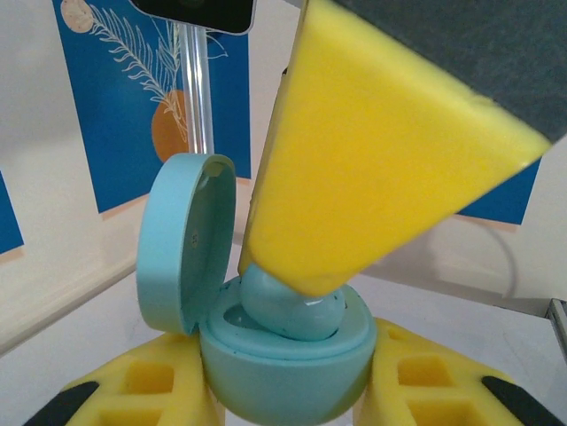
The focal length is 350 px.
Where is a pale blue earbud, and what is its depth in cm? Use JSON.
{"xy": [288, 306], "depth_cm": 6.4}
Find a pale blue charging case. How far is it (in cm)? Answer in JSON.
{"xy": [283, 373], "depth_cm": 6.1}
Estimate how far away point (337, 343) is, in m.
0.065
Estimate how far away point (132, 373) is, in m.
0.067
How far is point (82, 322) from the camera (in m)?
0.537
